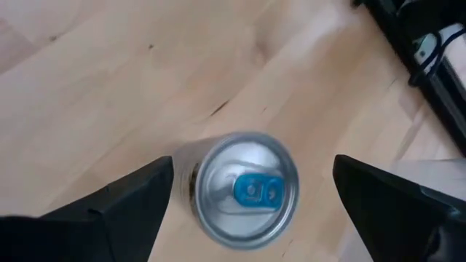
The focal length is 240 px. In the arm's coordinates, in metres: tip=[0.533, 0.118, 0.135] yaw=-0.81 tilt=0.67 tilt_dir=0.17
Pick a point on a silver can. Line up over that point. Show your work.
Silver can: at (237, 181)
Spot straight below the gripper: (254, 169)
Offset right in the image ≈ -0.010 m
Offset up in the image ≈ -0.005 m
Image right, in the arm's axes = (cos(yaw), sin(yaw)) = (cos(-0.81), sin(-0.81)) = (0.689, -0.724)
Image up, in the arm's axes = (-sin(yaw), cos(yaw)) = (0.724, 0.689)
Move = offset right × image right + offset up × image up = -0.010 × (0.689, -0.724) + (-0.005) × (0.724, 0.689) = (-0.011, 0.004) m
Target = tip + move = (0.533, 0.118) + (-0.011, 0.004) = (0.522, 0.122) m
Length of the move = √((-0.011)² + 0.004²) = 0.012 m
Lined up to begin with (within 0.02 m)? 0.012 < 0.02, so yes
